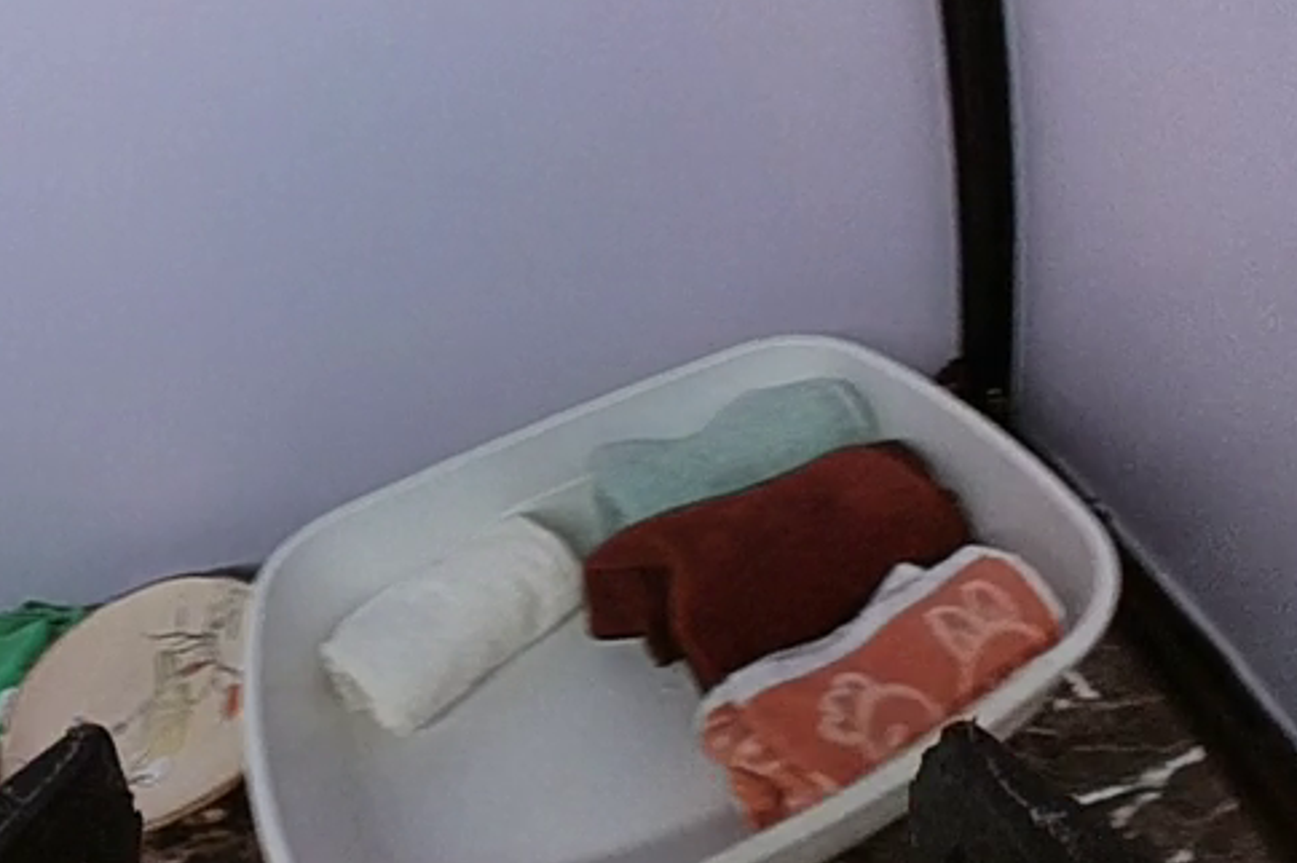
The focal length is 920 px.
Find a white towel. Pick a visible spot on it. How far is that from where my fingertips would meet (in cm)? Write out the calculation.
Where the fingertips would meet: pixel (522, 791), depth ~ 9.4 cm
White towel: pixel (427, 639), depth ~ 42.1 cm
Ahead = object depth - fingertip depth = 42.1 - 9.4 = 32.7 cm
Right of the fingertips ~ -4.4 cm
Down from the fingertips ~ 9.8 cm
Distance = sqrt(ahead**2 + right**2 + down**2) = sqrt(32.7**2 + (-4.4)**2 + 9.8**2) = 34.4 cm
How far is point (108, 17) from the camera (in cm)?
43.2
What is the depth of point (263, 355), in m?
0.53
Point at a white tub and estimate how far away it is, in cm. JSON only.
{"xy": [548, 826], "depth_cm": 36.0}
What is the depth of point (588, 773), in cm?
38.1
